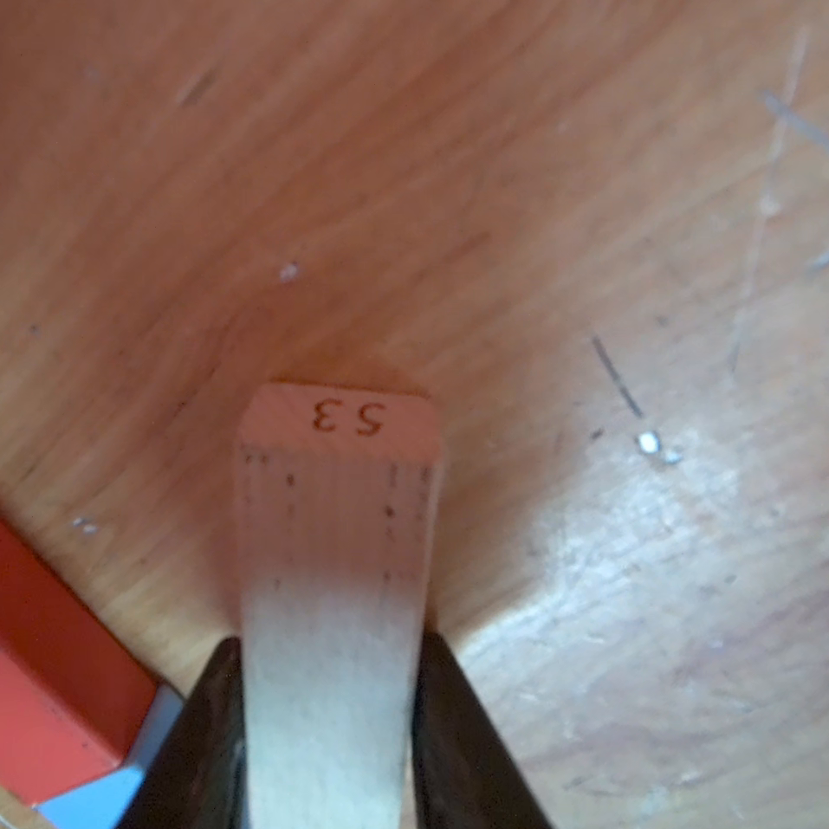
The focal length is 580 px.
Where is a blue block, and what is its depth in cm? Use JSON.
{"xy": [81, 812], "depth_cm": 10.8}
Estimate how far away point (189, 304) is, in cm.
8.2
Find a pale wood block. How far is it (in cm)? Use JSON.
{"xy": [341, 454], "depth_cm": 6.7}
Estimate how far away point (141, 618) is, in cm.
10.8
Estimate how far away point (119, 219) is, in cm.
8.0
